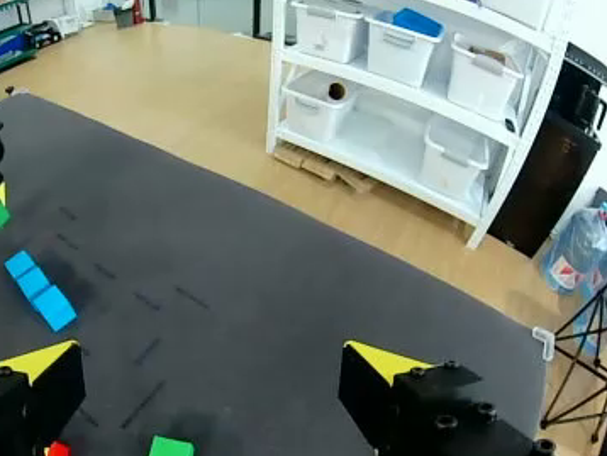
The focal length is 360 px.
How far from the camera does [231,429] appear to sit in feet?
0.875

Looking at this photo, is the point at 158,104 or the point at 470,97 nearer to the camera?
the point at 470,97

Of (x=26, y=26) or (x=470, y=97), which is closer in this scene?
(x=470, y=97)

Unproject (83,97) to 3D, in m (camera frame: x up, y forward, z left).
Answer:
(0.928, 2.031, 1.484)

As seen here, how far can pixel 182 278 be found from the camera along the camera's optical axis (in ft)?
1.208

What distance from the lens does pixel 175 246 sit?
39.7cm

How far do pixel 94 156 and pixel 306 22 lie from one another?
1142mm

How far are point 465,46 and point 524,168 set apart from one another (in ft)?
1.841

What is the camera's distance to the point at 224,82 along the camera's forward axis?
2345 millimetres

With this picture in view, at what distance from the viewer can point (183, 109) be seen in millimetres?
2018

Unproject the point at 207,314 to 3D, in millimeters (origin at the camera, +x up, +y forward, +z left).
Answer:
(-88, 344, 94)

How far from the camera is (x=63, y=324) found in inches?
11.47

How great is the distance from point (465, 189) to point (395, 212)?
347 millimetres

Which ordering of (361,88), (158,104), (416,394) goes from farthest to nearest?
(158,104) → (361,88) → (416,394)

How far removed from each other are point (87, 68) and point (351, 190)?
94.05 inches

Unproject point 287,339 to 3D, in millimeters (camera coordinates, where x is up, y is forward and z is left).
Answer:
(-109, 339, 13)

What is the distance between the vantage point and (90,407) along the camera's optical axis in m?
0.248

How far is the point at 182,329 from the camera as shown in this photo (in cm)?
32.7

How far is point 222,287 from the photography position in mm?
369

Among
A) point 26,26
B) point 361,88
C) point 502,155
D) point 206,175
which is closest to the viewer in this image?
point 206,175

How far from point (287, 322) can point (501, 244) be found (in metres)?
1.578

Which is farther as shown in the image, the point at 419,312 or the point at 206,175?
the point at 206,175

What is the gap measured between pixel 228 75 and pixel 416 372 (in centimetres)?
269.5
